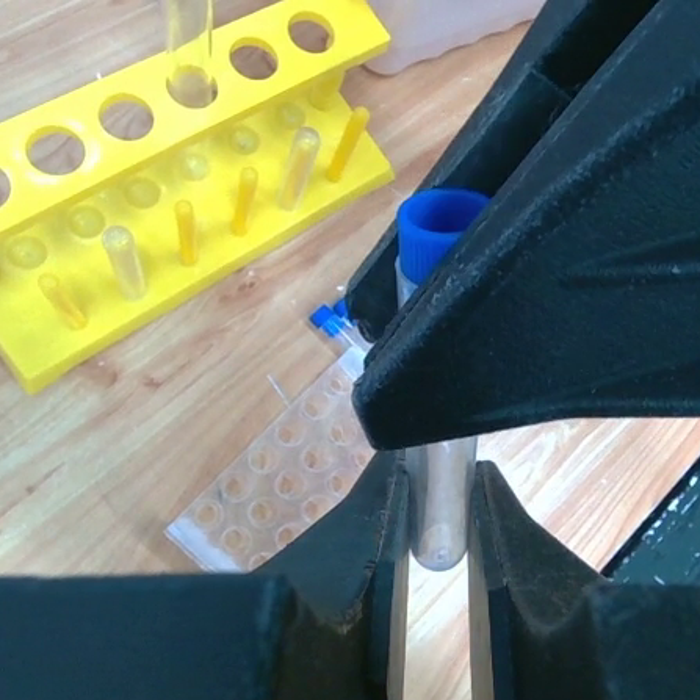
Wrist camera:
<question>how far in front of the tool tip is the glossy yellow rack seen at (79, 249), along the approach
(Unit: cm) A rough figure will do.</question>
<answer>19 cm in the pointing direction.</answer>
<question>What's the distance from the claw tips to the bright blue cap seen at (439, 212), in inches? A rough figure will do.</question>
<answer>Close to 3 in.</answer>
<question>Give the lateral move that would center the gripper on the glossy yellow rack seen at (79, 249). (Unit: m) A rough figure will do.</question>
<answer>0.19 m left, approximately.</answer>
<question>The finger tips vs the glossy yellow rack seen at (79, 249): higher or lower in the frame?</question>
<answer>In the frame, the finger tips appear lower than the glossy yellow rack seen at (79, 249).</answer>
